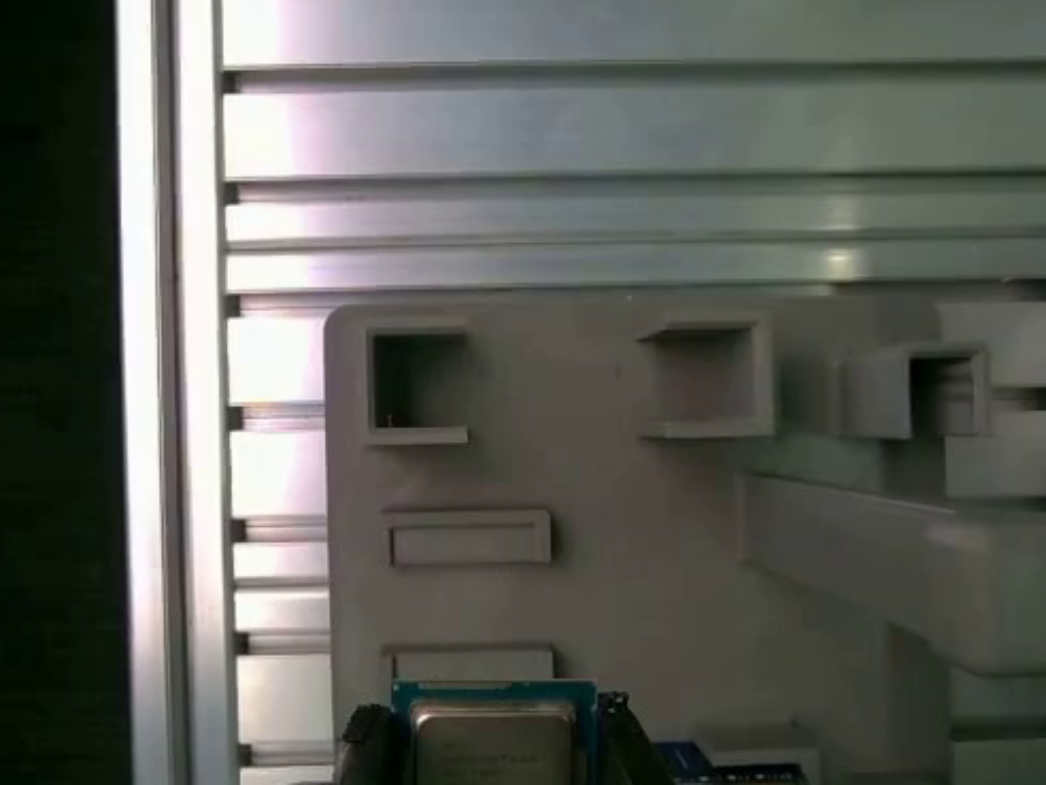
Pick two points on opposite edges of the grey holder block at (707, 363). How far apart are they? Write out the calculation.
Actual size ≈ 4.0 cm
Edges: (706, 311), (709, 436)
Size in pixels = √((709 - 706)² + (436 - 311)²) = 125 px
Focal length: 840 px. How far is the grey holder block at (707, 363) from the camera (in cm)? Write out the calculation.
Depth = focal length · actual size / size in pixels = 840 · 4.0 / 125 = 26.9 cm
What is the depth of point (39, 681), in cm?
112.7
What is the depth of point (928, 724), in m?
0.296
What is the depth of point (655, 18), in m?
0.301
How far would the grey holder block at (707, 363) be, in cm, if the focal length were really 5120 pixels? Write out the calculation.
Depth = focal length · actual size / size in pixels = 5120 · 4.0 / 125 = 163.8 cm
